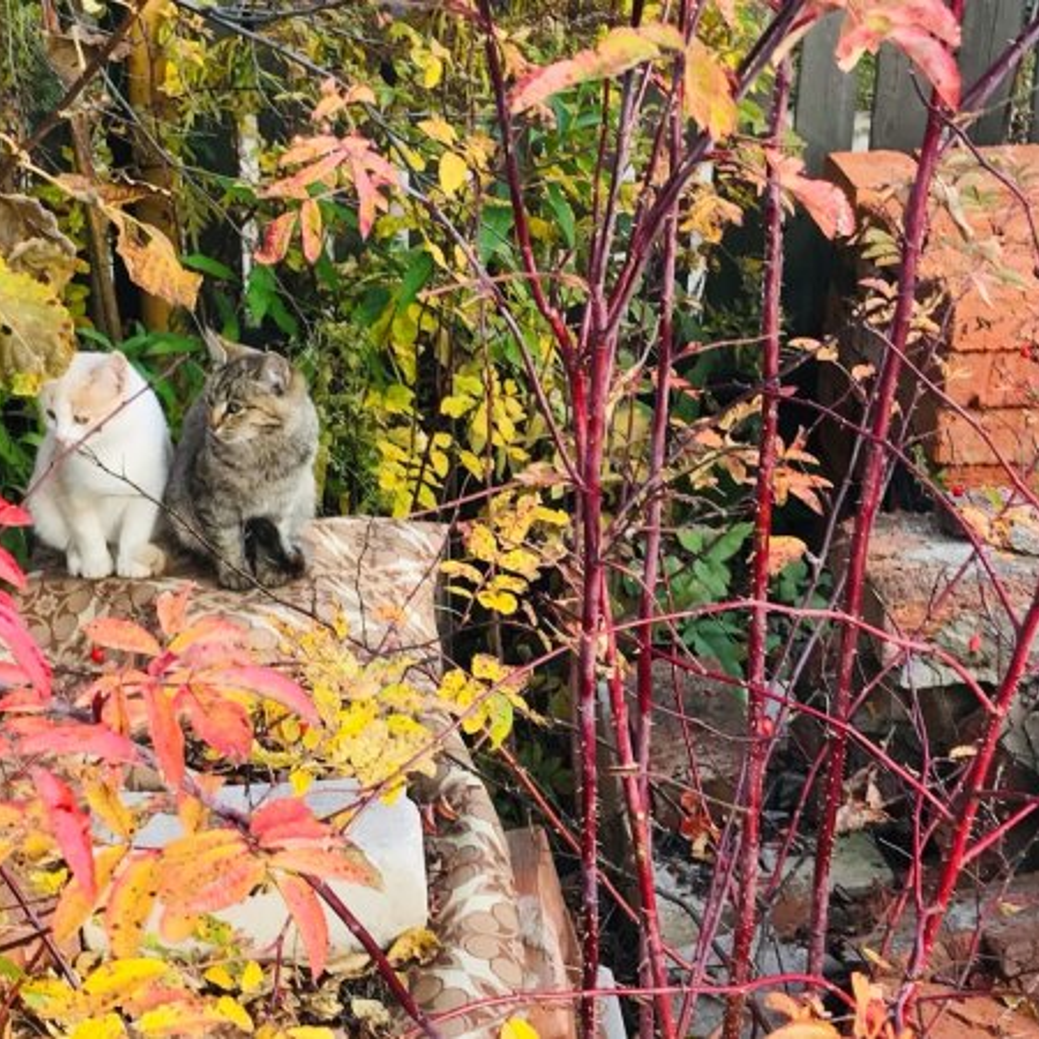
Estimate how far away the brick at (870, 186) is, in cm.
426.2
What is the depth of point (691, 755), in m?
3.816
